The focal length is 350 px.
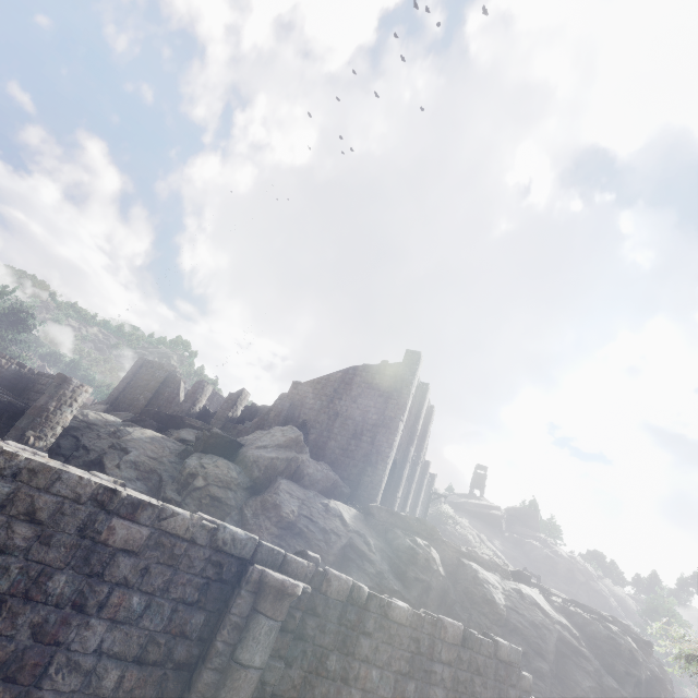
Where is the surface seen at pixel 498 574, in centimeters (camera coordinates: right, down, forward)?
(816, 1226, 1900)

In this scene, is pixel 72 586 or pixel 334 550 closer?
pixel 72 586

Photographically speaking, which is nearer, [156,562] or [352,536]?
[156,562]

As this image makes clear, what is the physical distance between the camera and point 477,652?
28.1ft

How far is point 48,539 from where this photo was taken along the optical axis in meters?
4.99

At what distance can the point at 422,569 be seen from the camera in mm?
16625

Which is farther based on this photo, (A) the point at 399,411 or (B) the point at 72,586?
(A) the point at 399,411

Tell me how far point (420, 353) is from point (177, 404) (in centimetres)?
2338

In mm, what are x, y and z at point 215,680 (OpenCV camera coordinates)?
(-2067, 5120, 5398)

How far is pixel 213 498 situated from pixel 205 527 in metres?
12.1

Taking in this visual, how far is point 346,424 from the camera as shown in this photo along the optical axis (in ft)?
88.6

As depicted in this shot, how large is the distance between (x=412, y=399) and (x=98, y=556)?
25712 mm

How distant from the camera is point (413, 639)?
7770 millimetres

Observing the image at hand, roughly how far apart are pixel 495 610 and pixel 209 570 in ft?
51.7

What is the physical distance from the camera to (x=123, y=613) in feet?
17.3

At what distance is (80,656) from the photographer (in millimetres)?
4910

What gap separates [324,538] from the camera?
16156 mm

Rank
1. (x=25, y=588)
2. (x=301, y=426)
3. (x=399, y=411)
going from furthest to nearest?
(x=301, y=426)
(x=399, y=411)
(x=25, y=588)

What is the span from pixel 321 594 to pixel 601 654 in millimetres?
19093

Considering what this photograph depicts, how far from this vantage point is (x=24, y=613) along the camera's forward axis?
4.71m

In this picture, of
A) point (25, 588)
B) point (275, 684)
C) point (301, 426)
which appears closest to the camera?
point (25, 588)

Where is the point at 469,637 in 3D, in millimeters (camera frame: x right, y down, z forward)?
(2922, 6993, 8461)

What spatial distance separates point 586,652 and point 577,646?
42 centimetres
